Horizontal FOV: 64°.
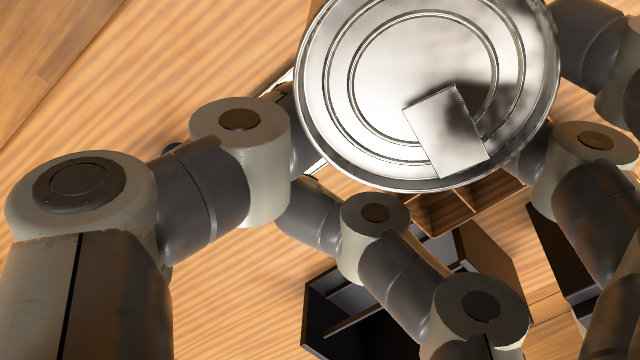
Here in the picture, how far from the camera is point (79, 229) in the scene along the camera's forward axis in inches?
3.68

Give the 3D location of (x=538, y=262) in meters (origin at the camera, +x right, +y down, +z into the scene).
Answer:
(0.361, 0.136, 0.840)

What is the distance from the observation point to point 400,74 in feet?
0.40

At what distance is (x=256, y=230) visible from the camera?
82.4cm

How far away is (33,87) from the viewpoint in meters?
1.62

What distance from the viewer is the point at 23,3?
1451 mm

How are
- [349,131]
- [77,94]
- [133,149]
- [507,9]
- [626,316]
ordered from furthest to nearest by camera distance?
[133,149], [77,94], [349,131], [507,9], [626,316]

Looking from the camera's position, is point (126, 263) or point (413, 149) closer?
point (126, 263)

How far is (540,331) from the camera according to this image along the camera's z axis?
2255 mm

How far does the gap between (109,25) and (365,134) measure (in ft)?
1.94

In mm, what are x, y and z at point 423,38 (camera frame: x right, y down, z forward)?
(23, -32, 115)

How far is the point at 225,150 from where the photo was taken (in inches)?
4.70

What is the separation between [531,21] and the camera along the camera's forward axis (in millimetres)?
111

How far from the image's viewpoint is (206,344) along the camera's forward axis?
102.3 centimetres

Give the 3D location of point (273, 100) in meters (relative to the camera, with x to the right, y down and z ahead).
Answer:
(-0.013, -0.022, 0.138)

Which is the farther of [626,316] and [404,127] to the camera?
[404,127]

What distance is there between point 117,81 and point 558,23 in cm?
63.9

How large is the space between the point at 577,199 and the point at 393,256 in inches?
1.88

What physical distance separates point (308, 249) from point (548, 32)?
75.4 cm

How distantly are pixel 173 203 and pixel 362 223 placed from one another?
2.33 inches

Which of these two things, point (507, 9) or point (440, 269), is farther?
point (440, 269)

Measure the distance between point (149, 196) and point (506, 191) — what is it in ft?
2.10

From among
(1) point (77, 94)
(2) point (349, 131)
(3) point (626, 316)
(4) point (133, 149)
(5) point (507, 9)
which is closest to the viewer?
(3) point (626, 316)
